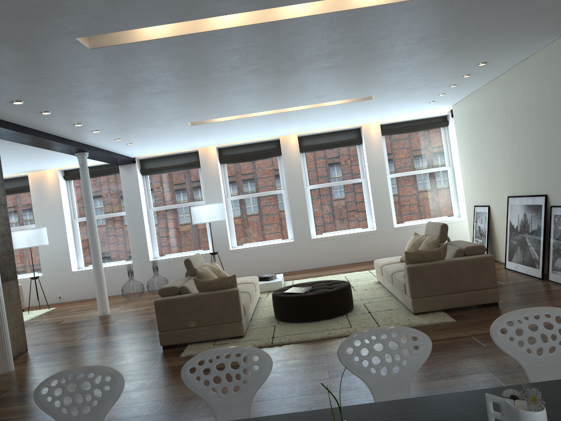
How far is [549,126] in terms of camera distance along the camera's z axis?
6.24 metres

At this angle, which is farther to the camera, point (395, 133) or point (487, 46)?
point (395, 133)

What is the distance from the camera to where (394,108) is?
9109 millimetres

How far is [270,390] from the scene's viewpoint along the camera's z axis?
3.94 metres

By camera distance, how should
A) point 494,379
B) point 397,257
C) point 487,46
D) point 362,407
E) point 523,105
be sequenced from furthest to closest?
point 397,257
point 523,105
point 487,46
point 494,379
point 362,407

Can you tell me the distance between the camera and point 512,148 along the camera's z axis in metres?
7.36

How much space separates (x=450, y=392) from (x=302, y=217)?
7496mm

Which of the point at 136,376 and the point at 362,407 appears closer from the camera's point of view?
the point at 362,407

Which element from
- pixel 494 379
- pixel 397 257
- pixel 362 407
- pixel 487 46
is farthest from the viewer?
pixel 397 257

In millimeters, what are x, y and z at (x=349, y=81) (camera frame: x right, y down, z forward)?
(921, -1721, 6507)

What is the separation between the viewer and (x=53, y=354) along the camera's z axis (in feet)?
20.4

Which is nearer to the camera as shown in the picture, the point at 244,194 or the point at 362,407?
the point at 362,407

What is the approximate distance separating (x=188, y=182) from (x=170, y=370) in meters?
6.87

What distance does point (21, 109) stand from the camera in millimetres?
5619

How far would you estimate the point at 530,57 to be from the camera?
21.2 ft

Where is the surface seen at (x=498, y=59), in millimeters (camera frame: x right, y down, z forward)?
(2882, -1993, 6414)

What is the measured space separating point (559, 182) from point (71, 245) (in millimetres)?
9765

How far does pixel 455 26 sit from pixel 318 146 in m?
6.25

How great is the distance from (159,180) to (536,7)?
8.58 m

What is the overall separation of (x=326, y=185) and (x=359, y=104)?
3.13 m

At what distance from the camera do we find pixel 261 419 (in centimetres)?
171

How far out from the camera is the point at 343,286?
6.17 meters

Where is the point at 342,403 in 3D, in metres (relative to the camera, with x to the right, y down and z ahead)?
(0.45, 1.39, 3.50)
